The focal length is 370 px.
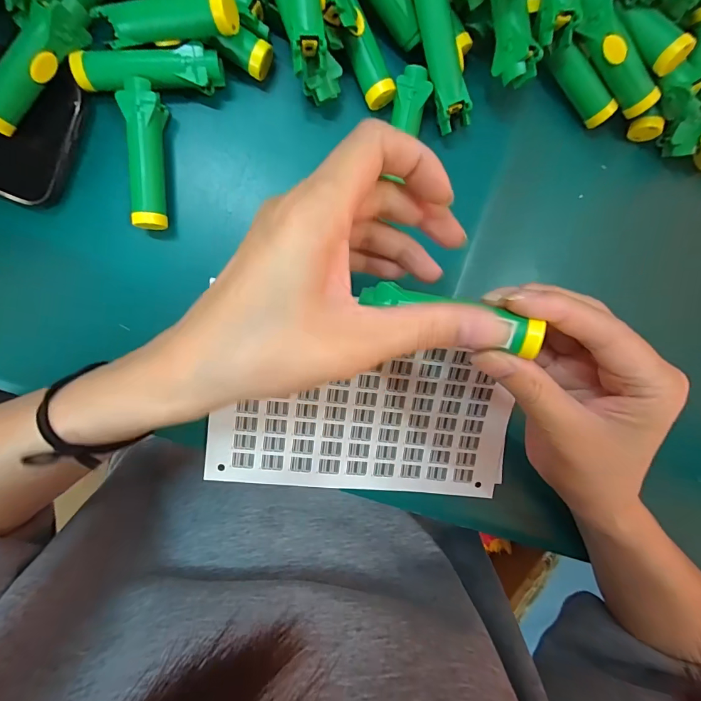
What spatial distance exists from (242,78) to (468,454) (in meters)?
0.30

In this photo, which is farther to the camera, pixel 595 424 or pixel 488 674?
pixel 488 674

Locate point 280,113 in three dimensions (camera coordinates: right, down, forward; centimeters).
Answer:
(-4.8, -16.1, 25.1)

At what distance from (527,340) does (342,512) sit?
0.753 feet

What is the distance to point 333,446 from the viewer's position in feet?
0.86

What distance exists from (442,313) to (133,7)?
240 millimetres

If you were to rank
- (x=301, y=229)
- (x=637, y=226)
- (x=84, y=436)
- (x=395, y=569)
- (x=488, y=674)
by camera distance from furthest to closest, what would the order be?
(x=637, y=226), (x=395, y=569), (x=488, y=674), (x=84, y=436), (x=301, y=229)

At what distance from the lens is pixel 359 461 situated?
10.47 inches

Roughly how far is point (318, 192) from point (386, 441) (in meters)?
0.18

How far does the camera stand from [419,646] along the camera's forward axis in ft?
0.67

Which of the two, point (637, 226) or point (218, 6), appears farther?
point (637, 226)

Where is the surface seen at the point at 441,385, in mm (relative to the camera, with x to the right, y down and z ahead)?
(63, 25, 256)

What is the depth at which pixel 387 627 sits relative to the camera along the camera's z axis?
21.2 cm

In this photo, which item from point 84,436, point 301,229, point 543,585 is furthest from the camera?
point 543,585

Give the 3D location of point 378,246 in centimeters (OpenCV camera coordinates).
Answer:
(1.4, -5.4, 19.1)

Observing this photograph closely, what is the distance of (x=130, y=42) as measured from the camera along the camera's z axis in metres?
0.21

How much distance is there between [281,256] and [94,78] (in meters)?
0.19

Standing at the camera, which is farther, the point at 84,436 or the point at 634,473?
the point at 634,473

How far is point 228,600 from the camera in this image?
0.22 meters

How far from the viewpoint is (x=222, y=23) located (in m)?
0.20

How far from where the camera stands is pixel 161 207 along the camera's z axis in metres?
0.23

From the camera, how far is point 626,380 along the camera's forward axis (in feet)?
0.53

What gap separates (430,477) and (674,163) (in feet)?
0.97
